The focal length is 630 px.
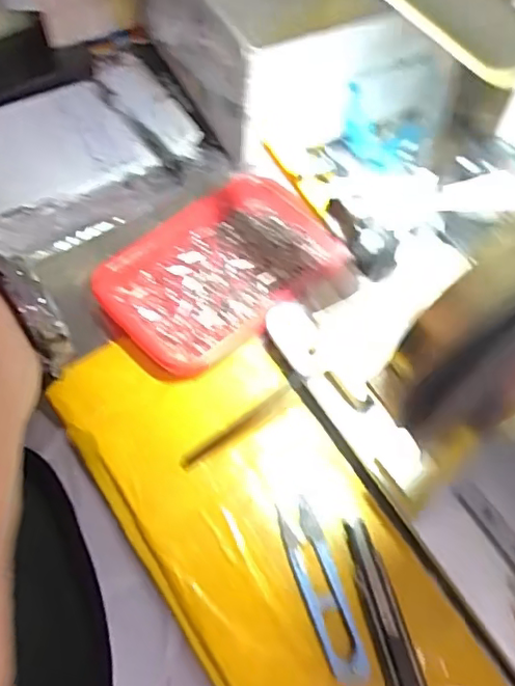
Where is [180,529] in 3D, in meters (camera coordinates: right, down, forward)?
(-0.044, 0.106, 0.357)

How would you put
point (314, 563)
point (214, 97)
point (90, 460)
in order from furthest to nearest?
point (214, 97)
point (90, 460)
point (314, 563)

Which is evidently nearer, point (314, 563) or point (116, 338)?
point (314, 563)

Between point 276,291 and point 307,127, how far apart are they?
15.6 centimetres

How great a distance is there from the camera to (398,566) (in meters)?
0.351

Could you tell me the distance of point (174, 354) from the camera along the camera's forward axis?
413mm

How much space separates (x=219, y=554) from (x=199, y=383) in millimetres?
106

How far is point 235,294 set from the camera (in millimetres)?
444

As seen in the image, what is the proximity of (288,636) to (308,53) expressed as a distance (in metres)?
0.372

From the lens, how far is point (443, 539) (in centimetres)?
34.7

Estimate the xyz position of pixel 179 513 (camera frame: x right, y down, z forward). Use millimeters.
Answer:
(-45, 98, 361)

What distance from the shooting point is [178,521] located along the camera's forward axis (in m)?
0.359

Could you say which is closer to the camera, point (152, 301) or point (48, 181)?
point (152, 301)

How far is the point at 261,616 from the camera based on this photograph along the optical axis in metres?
0.334

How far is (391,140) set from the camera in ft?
1.701

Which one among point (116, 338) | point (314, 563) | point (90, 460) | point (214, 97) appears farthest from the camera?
point (214, 97)

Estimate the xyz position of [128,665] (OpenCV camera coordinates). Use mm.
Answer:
(-89, 222, 431)

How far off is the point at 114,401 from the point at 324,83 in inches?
11.11

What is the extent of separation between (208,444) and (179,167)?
247 millimetres

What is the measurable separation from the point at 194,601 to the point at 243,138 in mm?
324

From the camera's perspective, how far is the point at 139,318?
42.6 centimetres

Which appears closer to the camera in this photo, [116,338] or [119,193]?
[116,338]

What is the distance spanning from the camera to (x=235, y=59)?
42.4 centimetres
